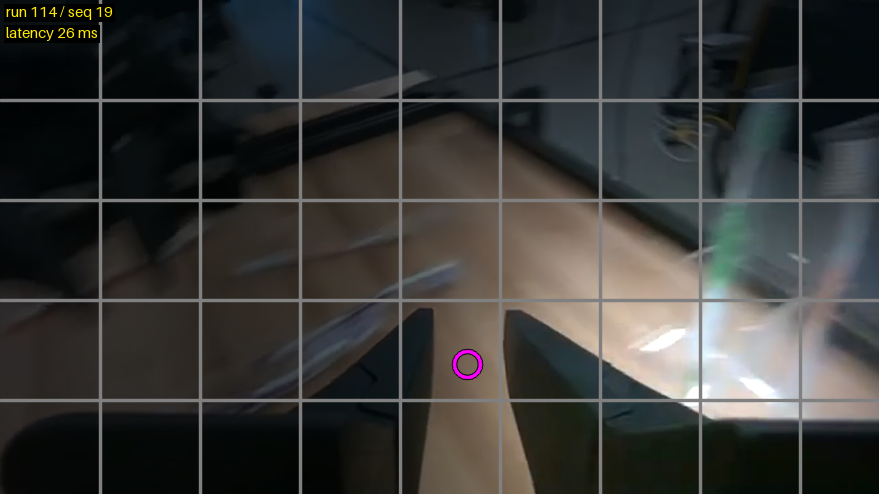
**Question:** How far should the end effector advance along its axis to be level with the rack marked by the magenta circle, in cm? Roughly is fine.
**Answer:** 19 cm

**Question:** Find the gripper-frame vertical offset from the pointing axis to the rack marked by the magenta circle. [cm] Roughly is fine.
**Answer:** 14 cm down

